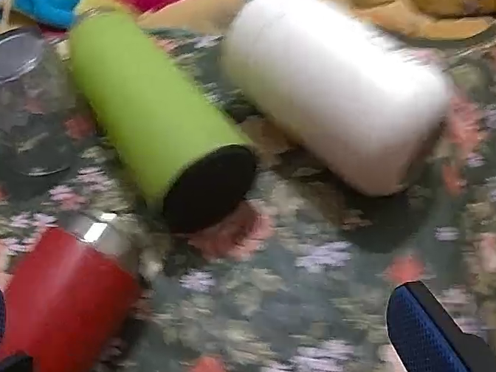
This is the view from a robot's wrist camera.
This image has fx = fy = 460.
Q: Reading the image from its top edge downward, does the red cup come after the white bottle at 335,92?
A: yes
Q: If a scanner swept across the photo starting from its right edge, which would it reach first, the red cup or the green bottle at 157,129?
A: the green bottle
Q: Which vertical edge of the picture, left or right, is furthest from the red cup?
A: right
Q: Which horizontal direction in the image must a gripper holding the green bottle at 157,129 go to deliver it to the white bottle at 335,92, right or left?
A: right
